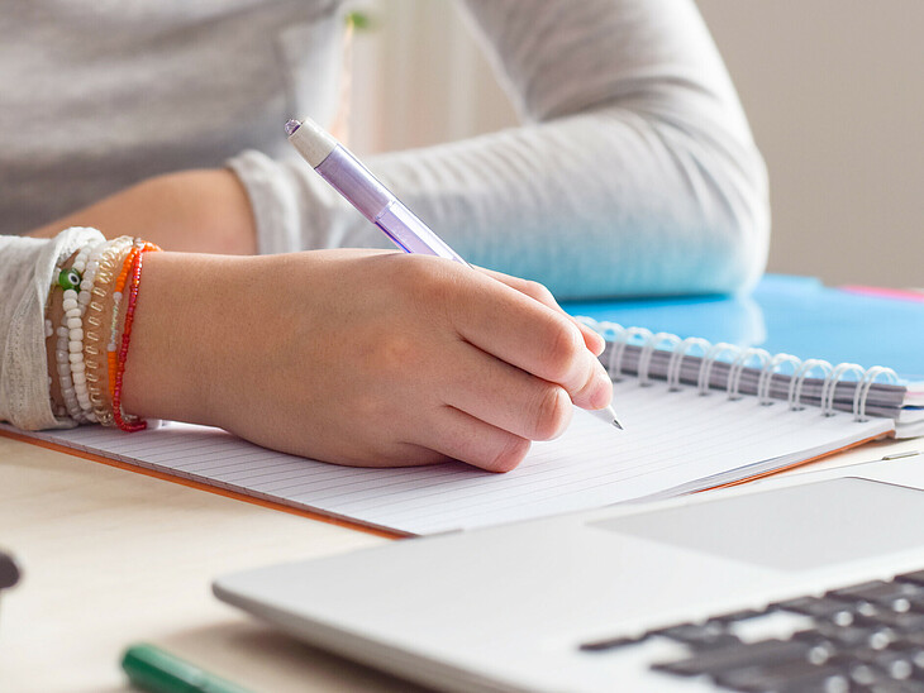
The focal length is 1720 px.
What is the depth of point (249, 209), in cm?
68.5
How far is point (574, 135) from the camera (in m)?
0.790
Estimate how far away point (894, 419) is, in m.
0.557
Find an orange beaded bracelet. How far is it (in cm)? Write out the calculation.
Pixel: (125, 334)
Endpoints: (120, 428), (138, 240)
Apparent span = sqrt((138 - 120)**2 + (428 - 240)**2) = 189 px
Real span ~ 5.9 cm
Depth = focal length * real span / apparent span = 1720 * 5.9 / 189 = 53.7 cm
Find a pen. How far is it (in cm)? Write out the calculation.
Pixel: (372, 196)
Endpoints: (286, 123), (620, 426)
Apparent span = sqrt((620 - 286)**2 + (426 - 123)**2) = 451 px
Real span ~ 13.8 cm
Depth = focal length * real span / apparent span = 1720 * 13.8 / 451 = 52.6 cm
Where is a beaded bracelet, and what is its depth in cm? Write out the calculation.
Pixel: (101, 325)
Endpoints: (96, 419), (109, 242)
Apparent span = sqrt((109 - 96)**2 + (419 - 242)**2) = 177 px
Real span ~ 5.5 cm
Depth = focal length * real span / apparent span = 1720 * 5.5 / 177 = 53.4 cm
